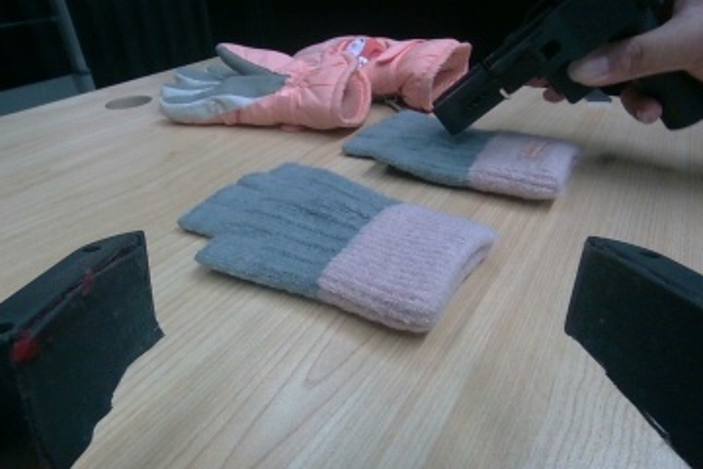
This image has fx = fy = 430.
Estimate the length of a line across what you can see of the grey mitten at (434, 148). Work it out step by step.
Actual size ~ 14.8 cm
Edges: (358, 133), (567, 175)
Size in the image = sqrt((567 - 358)**2 + (175 - 133)**2) = 213 px
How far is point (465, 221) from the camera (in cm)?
20.6
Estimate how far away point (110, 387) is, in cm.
7.8
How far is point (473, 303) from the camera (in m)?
0.186
